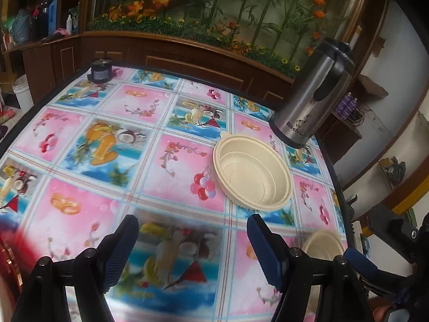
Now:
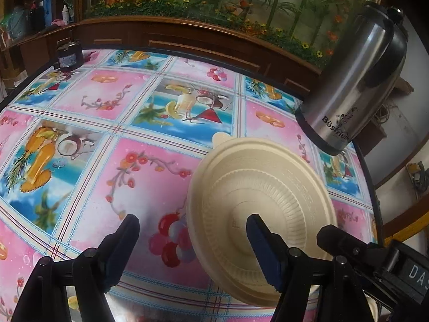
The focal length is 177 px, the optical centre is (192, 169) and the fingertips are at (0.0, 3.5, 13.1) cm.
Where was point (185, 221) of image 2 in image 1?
[208, 177]
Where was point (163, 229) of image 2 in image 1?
[196, 181]
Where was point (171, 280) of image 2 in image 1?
[204, 206]
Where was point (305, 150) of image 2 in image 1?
[275, 145]
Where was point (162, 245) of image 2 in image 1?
[197, 189]
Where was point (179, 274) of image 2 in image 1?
[208, 204]
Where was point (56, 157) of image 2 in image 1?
[119, 144]
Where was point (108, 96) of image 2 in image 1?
[144, 107]
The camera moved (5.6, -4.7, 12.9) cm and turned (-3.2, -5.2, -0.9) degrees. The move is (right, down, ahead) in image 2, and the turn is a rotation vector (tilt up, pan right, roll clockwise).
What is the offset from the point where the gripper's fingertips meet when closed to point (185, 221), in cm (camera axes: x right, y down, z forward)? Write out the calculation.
Same point in image 1: (208, 177)
Lens distortion: small
With the camera's turn undone = (208, 177) rotated by (3.2, 5.2, 0.9) degrees = (224, 168)
Disparity in y = 168 - 221 = -53 px
Pixels from centre = 168 - 169 = -1 px
Depth = (focal length × move down - pixels from centre × move ahead) / disparity = (177 × (-4.7) - (-1) × 12.9) / (-53) = (-831.9 - (-12.9)) / (-53) = -819 / (-53) = 15.5 cm
Right of the camera = (x - centre x) × depth / focal length = (185 - 192) × 15.5 / 177 = -0.6 cm
Down from the camera = (y - centre y) × depth / focal length = (221 - 169) × 15.5 / 177 = 4.6 cm
Offset = (right, down, depth) - fingertips = (-0.6, 4.6, 15.5) - (0.0, 3.5, 13.1) = (-0.6, 1.1, 2.4) cm
Would closing now pinch that exact spot? no
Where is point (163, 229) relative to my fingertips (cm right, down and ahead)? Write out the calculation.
Same point in image 1: (196, 181)
Lens distortion: small
With the camera's turn undone = (196, 181) rotated by (3.2, 5.2, 0.9) degrees = (212, 171)
Disparity in y = 171 - 229 = -58 px
Pixels from centre = 171 - 169 = 2 px
Depth = (focal length × move down - pixels from centre × move ahead) / disparity = (177 × (-4.7) - 2 × 12.9) / (-58) = (-831.9 - 25.8) / (-58) = -857.7 / (-58) = 14.8 cm
Right of the camera ≈ -2.5 cm
Down from the camera ≈ 5.2 cm
Offset = (right, down, depth) - fingertips = (-2.5, 5.2, 14.8) - (0.0, 3.5, 13.1) = (-2.5, 1.7, 1.7) cm
Would closing now pinch that exact spot? no
